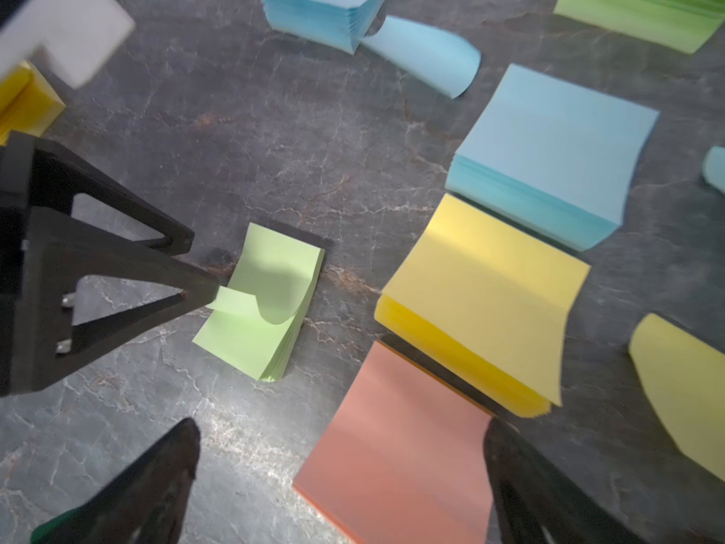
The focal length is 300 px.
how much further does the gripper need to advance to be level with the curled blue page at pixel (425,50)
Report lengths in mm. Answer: Roughly 176 millimeters.
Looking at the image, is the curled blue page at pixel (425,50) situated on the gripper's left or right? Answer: The curled blue page at pixel (425,50)? right.
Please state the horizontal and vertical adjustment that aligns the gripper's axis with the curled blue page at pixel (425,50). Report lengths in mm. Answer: It's 55 millimeters right and 116 millimeters up.
